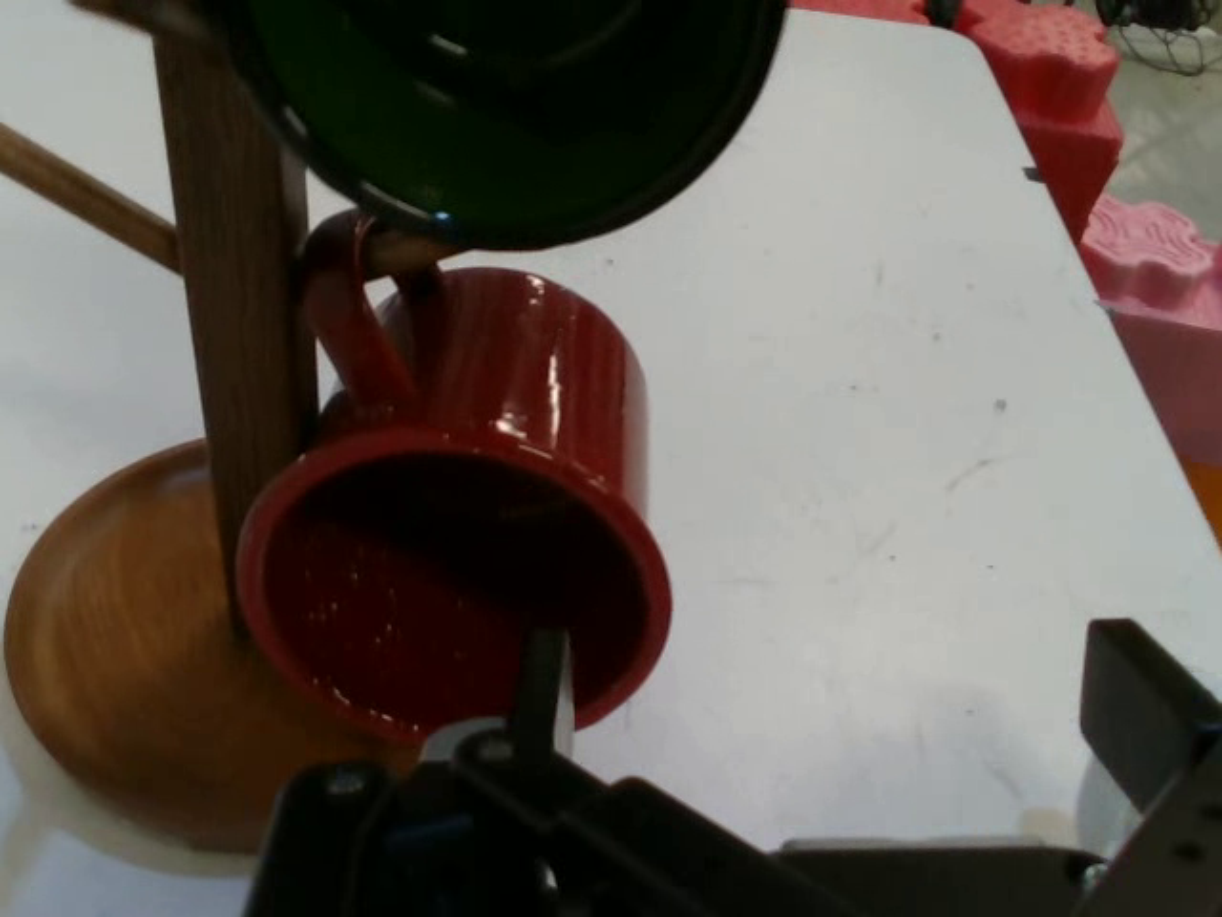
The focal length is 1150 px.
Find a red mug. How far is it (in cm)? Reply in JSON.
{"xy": [461, 511], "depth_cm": 34.6}
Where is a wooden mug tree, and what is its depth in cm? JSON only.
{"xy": [142, 682], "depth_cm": 32.7}
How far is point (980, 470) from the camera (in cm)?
45.8
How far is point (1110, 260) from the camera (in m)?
1.010
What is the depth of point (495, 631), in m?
0.318
